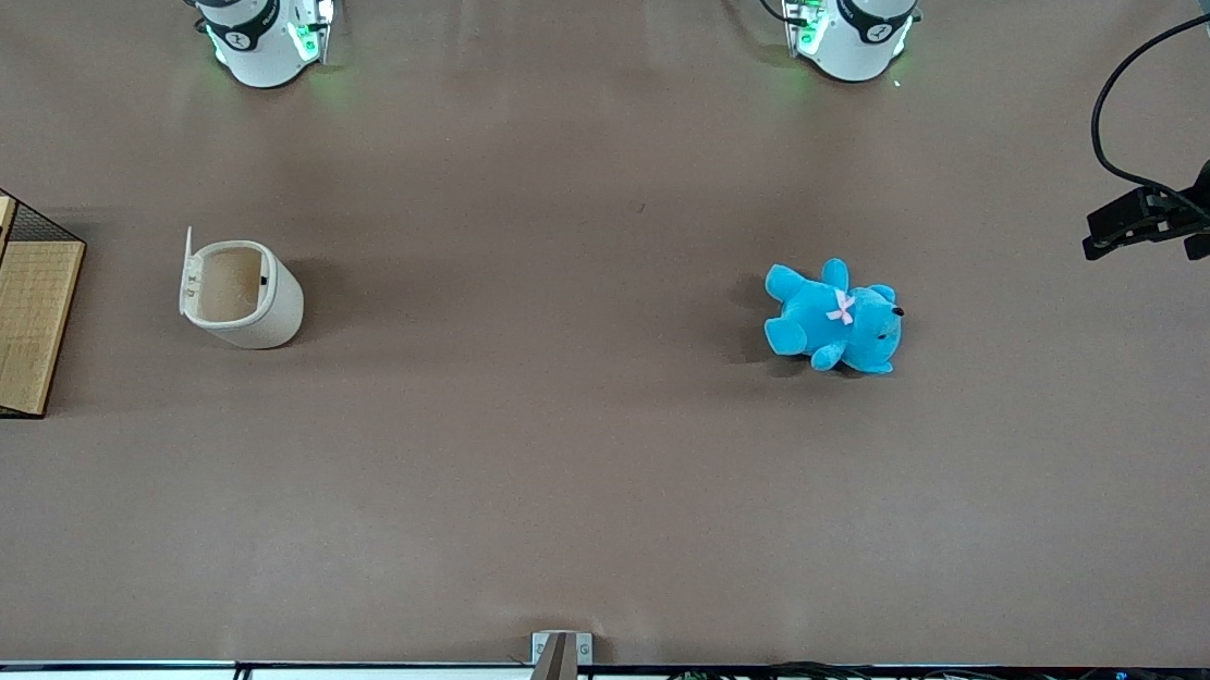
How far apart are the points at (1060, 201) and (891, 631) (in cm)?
75.2
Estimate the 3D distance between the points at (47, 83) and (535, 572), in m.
1.225
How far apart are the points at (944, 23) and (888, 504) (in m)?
0.886
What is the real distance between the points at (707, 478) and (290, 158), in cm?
86.8
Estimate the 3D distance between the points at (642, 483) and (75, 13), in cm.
135.7
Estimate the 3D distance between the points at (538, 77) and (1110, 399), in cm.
103.6
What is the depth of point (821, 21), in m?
1.257
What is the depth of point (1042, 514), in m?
1.012
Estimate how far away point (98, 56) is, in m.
1.325
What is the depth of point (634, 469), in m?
1.046
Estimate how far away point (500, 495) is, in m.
1.037
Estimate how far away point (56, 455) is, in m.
1.070
